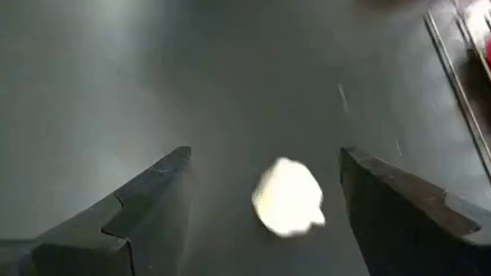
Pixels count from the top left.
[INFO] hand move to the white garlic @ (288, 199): 0.013 metres to the right / 0.054 metres down / 0.060 metres forward
